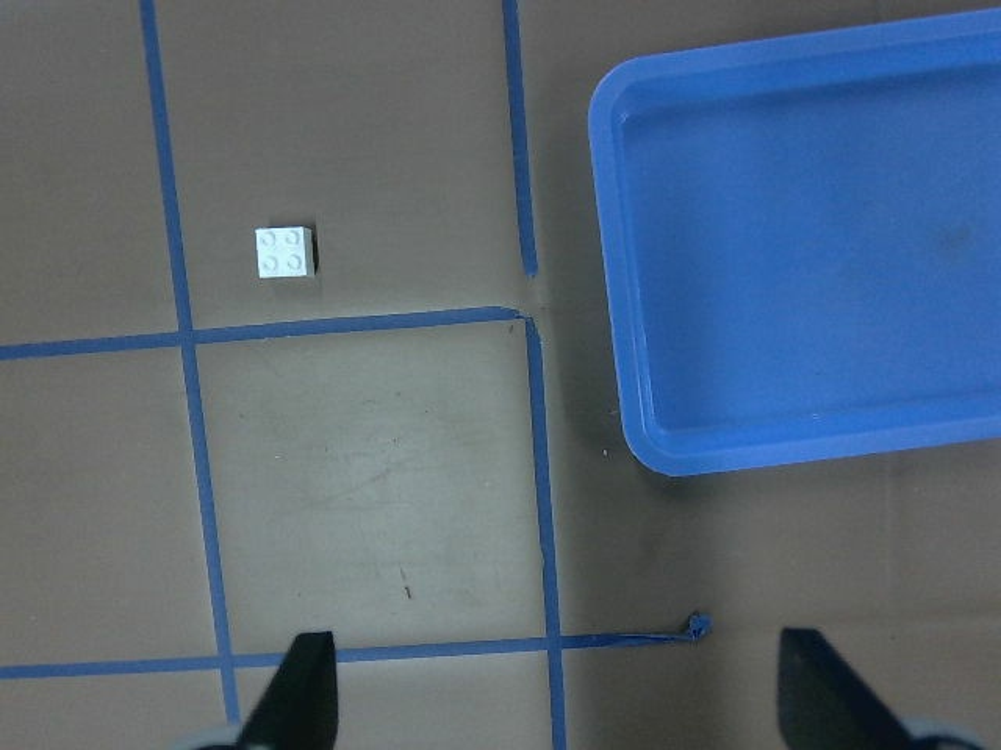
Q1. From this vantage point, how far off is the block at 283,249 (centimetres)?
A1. Close to 49 cm.

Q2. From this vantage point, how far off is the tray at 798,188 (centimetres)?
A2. Close to 48 cm.

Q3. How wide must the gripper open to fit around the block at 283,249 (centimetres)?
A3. I'd put it at 4 cm.

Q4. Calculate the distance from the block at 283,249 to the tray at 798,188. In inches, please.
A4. Somewhere around 14 in.

